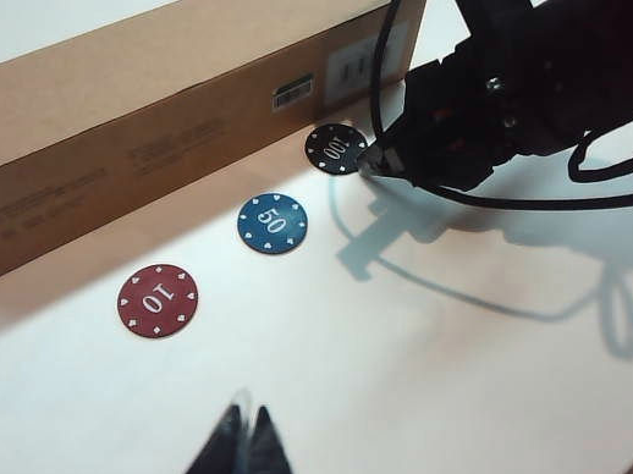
### Which way should I jog the tool to line it up with the rectangular box seen at x=131, y=94, left or right?
Left

### Determine if the end effector, advanced 380 millimeters along its pointing direction, would still be short of the rectangular box seen at x=131, y=94.
No

